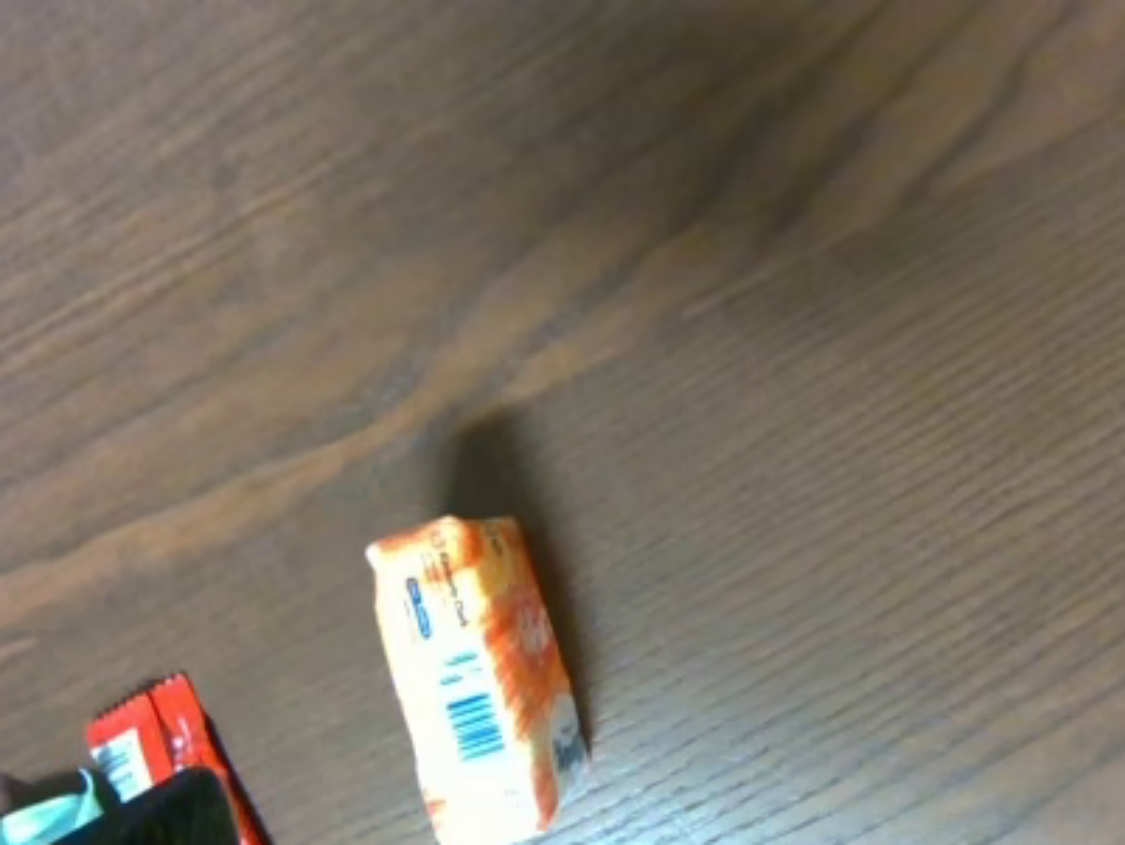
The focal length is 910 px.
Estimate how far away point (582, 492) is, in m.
0.256
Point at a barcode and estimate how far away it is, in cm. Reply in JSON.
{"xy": [116, 756], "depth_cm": 26.3}
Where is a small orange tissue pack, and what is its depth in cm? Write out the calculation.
Pixel: (478, 672)
Edges: (437, 520), (522, 837)
Size in pixels = sqrt((522 - 437)**2 + (837 - 520)**2) = 328 px
True size ~ 7.4 cm
Depth = focal length * true size / size in pixels = 910 * 7.4 / 328 = 20.5 cm
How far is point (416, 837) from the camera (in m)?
0.258
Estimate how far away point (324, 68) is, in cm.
26.5
